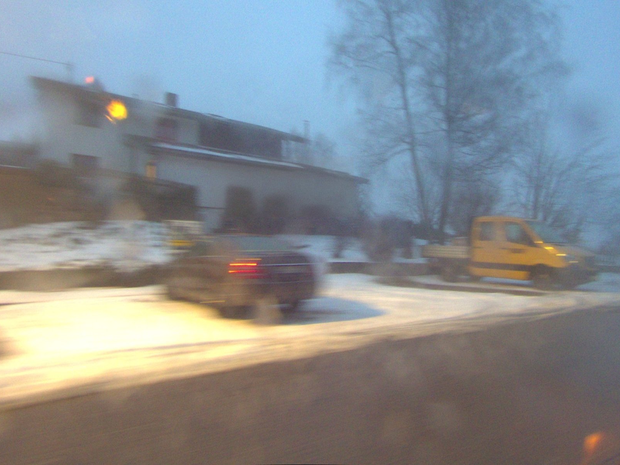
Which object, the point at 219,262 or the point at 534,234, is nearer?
the point at 219,262

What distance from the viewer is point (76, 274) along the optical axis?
992 cm

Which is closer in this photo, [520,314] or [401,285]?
[520,314]

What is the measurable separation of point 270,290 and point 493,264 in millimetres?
9385

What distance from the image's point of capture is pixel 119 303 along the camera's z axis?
8036 millimetres

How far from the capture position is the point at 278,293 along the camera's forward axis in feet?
20.4

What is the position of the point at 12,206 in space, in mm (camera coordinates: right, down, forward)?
(-9399, -786, 11963)

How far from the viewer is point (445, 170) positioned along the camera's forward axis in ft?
76.0

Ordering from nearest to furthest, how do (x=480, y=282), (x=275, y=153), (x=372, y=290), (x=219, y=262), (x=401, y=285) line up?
(x=219, y=262)
(x=372, y=290)
(x=401, y=285)
(x=480, y=282)
(x=275, y=153)

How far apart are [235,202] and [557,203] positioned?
17.2 m

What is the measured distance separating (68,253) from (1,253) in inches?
77.4

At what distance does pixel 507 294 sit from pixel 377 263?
20.6 feet

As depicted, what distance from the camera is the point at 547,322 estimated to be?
694cm

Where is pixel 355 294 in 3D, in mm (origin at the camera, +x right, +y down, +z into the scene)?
(1114, 1459, 9377)

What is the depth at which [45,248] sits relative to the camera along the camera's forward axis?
11021 millimetres

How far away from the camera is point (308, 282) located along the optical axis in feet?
22.1

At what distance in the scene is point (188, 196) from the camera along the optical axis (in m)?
17.8

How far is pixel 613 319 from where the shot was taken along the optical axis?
23.0 ft

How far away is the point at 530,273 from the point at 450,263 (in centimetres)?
286

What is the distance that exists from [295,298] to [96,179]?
35.9 ft

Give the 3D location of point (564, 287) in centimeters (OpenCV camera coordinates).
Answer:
(752, 157, 1138)

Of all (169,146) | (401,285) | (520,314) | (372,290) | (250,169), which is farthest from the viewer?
(250,169)
